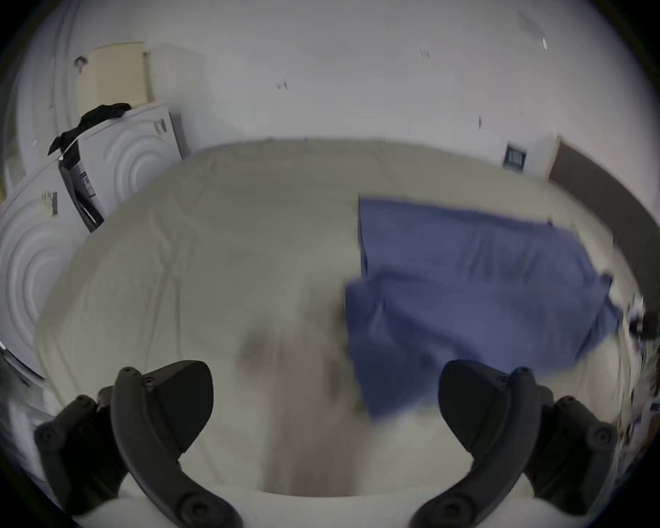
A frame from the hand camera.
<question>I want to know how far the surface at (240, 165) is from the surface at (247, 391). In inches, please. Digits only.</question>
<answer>15.3</answer>
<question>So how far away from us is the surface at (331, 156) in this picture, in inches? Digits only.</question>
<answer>12.9</answer>
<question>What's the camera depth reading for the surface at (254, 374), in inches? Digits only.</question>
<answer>6.0</answer>
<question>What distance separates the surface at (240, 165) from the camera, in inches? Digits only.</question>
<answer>14.0</answer>
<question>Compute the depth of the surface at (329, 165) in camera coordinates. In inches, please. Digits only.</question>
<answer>12.2</answer>
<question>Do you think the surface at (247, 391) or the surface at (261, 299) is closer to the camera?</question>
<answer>surface at (247, 391)</answer>
